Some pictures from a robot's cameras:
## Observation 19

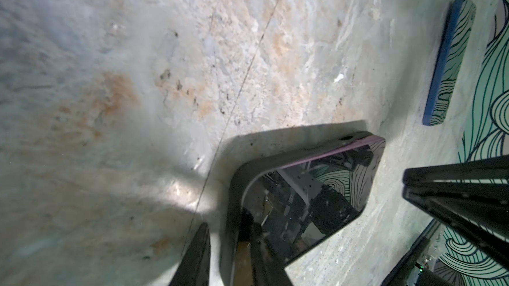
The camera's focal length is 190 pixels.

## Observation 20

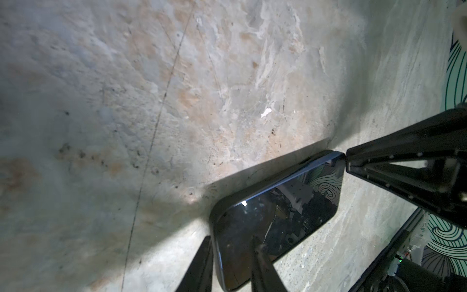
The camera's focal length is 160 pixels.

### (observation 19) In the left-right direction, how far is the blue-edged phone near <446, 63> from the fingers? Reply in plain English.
The side-to-side move that centers the gripper on the blue-edged phone near <446, 63> is 27.1 cm to the right.

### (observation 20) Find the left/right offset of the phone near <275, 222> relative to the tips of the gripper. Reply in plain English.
The lateral shift required before the jaws line up with the phone near <275, 222> is 3.7 cm to the right.

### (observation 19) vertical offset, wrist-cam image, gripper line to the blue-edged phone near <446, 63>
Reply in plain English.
To bring the jaws onto the blue-edged phone near <446, 63> vertically in the wrist view, the gripper should travel 4.1 cm up.

